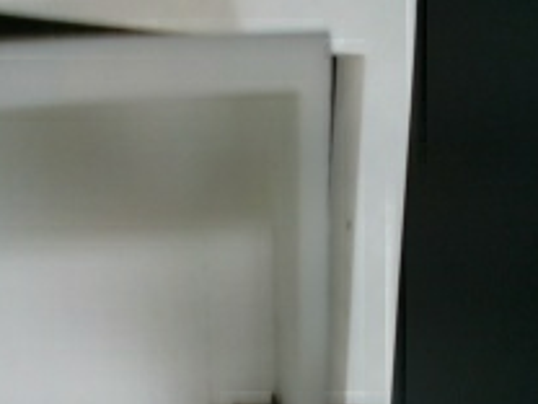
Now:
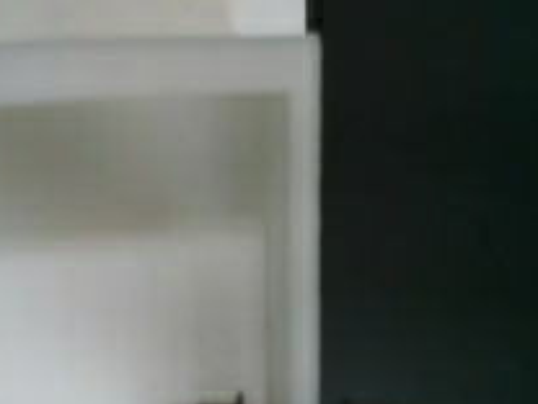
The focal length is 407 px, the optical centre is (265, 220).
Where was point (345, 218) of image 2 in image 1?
[424, 217]
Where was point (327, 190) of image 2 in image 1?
[409, 189]
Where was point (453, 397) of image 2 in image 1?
[511, 394]
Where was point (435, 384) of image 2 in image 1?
[496, 380]
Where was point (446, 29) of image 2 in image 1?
[521, 49]
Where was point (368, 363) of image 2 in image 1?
[438, 356]
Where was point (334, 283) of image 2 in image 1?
[412, 278]
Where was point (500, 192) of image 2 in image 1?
out of view
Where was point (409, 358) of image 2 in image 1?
[474, 354]
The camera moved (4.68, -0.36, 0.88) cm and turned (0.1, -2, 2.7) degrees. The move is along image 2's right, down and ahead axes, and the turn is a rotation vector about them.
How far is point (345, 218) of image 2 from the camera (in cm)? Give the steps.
Same point in image 1: (424, 217)
Lens distortion: small
Without the rotation = (424, 217) rotated by (-0.1, 2, -2.7) degrees = (440, 210)
Parallax in x = 440 - 345 = 95 px
Pixels from centre = 440 - 265 = 175 px
Depth = (focal length * move right - pixels from centre * move ahead) / parallax = (407 * 4.68 - 175 * 0.88) / 95 = (1904.76 - 154) / 95 = 1750.76 / 95 = 18.4 cm
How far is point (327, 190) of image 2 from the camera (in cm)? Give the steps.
Same point in image 1: (409, 189)
Lens distortion: small, but non-square pixels can throw off triangulation
Depth by eye ≈ 18.3 cm
